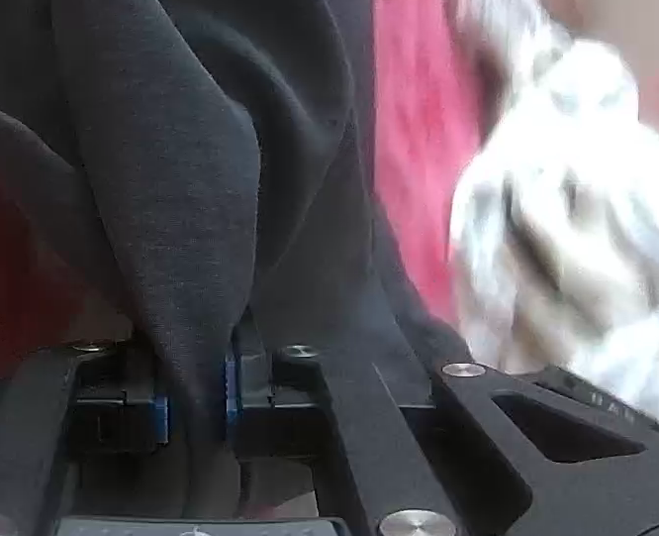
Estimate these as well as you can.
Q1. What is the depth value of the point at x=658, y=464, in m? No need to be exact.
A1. 0.07 m.

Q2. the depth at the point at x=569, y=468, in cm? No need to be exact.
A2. 7 cm.

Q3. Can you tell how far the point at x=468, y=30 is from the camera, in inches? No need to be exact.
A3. 24 in.

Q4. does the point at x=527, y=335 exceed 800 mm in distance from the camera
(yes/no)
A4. No.

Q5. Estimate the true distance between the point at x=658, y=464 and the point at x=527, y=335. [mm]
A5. 476 mm.

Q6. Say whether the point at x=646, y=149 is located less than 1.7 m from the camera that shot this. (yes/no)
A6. Yes.

